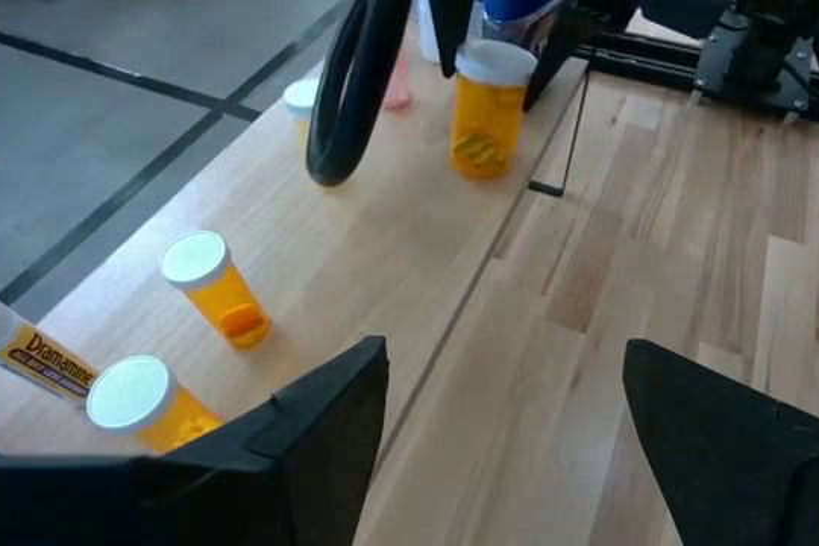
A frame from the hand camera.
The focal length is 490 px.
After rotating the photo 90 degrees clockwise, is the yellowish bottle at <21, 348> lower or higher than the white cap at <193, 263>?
higher
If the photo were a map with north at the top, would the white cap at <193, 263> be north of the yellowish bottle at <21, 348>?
yes
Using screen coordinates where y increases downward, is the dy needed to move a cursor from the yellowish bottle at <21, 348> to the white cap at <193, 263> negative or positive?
negative
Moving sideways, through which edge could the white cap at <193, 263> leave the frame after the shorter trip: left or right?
left
